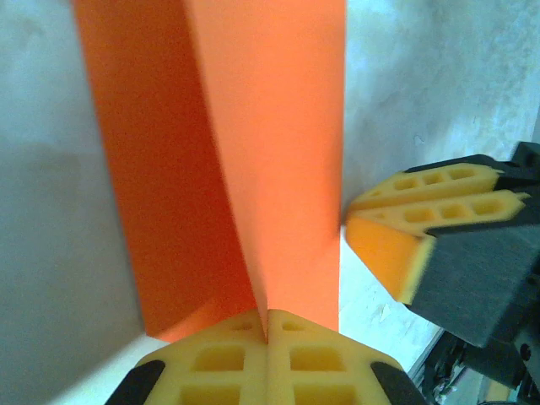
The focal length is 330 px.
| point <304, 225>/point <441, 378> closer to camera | point <304, 225> |
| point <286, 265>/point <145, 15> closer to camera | point <145, 15> |
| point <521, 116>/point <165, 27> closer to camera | point <165, 27> |
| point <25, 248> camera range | 0.069 m |
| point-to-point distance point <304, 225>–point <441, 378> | 0.346 m |
